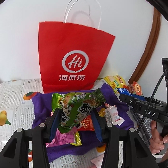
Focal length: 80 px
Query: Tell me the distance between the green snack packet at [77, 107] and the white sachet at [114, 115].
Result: 24.7 cm.
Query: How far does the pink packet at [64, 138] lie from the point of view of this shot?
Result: 16.4 cm.
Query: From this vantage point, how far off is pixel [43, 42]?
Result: 16.9 cm.
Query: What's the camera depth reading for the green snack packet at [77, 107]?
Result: 9.3 cm.
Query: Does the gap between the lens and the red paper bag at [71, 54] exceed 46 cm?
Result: No.
